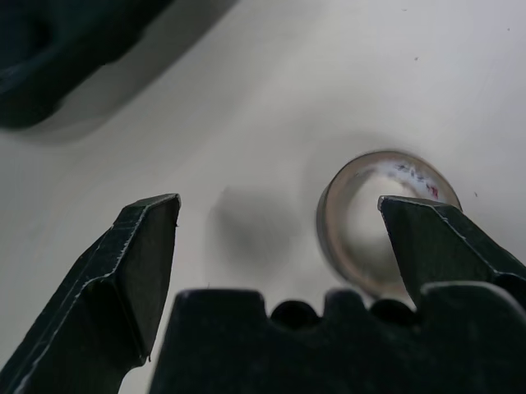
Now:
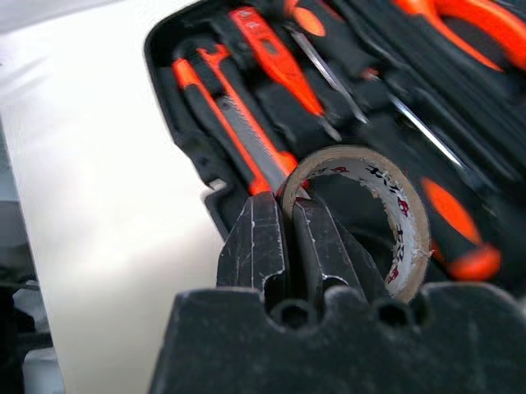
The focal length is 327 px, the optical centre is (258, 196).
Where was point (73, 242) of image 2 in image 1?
out of view
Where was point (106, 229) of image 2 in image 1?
out of view
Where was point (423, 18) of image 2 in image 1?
out of view
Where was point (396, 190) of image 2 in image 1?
on the gripper
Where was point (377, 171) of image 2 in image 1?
on the gripper
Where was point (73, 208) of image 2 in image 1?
out of view
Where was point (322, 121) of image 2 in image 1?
out of view
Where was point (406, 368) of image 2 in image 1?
on the gripper
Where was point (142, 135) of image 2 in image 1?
out of view
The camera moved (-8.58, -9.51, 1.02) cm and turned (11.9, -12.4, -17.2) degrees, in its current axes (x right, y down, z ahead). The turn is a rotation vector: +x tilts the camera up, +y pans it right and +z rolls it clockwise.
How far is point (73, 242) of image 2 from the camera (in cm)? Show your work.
In image 1: out of view, so can't triangulate
Depth by eye: about 19.2 cm
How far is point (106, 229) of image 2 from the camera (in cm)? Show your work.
In image 1: out of view, so can't triangulate
Depth by eye: about 19.3 cm
